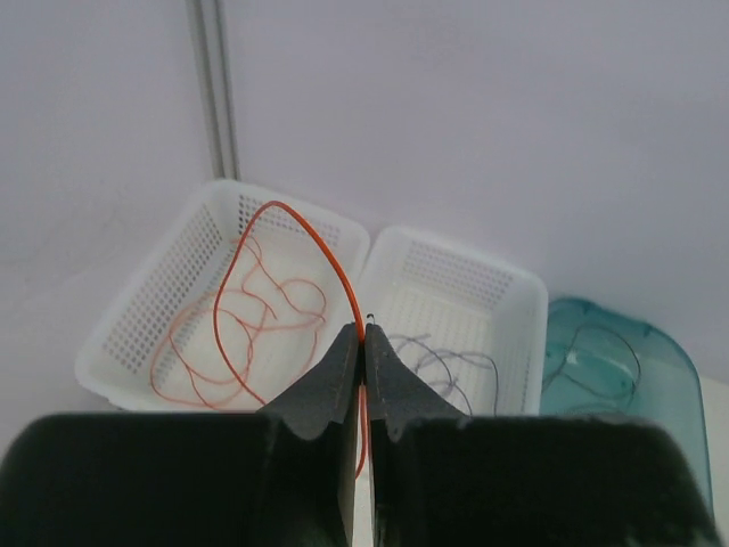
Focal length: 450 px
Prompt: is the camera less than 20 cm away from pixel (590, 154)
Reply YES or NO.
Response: NO

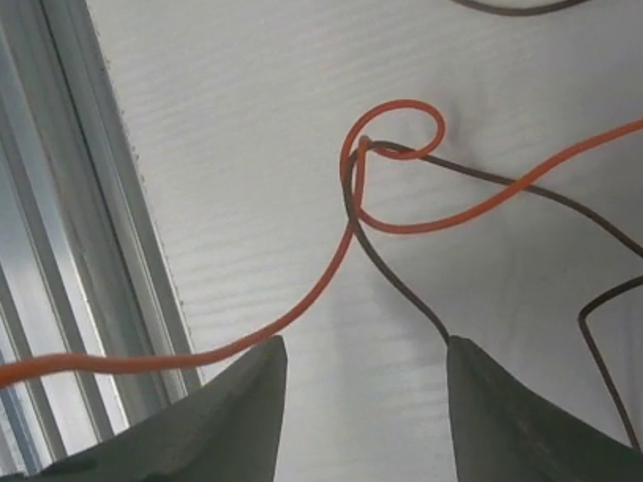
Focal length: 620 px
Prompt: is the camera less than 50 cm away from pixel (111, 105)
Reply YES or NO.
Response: YES

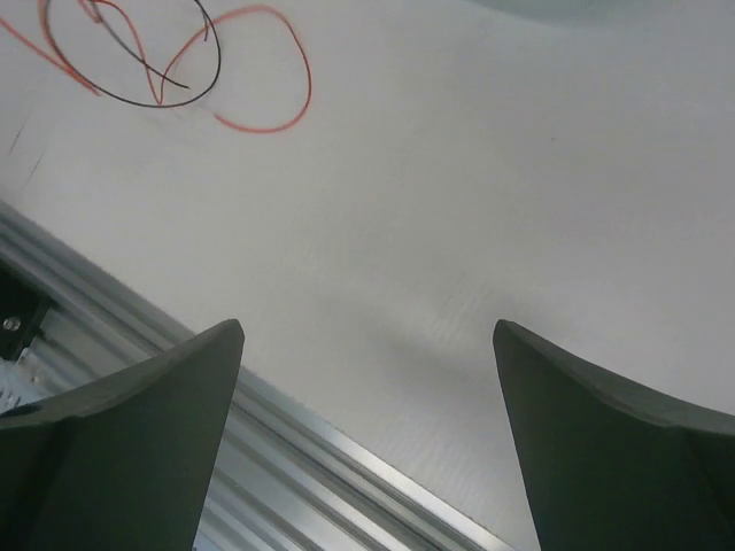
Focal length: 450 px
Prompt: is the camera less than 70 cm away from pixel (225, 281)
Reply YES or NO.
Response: YES

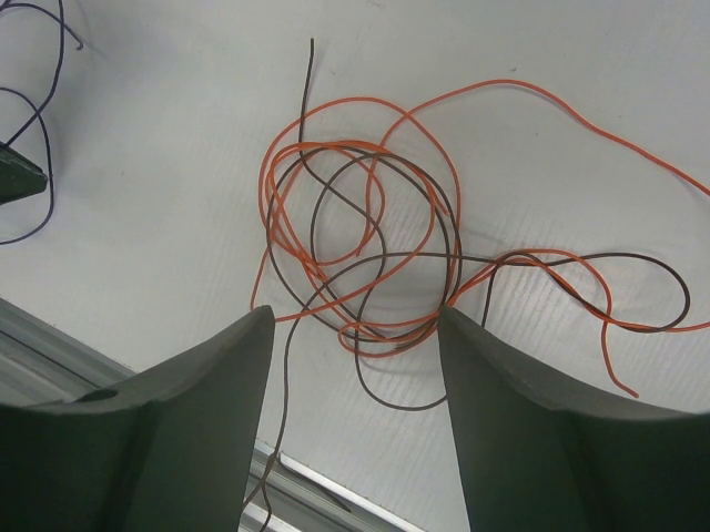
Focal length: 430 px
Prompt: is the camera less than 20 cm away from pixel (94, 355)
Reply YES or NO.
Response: NO

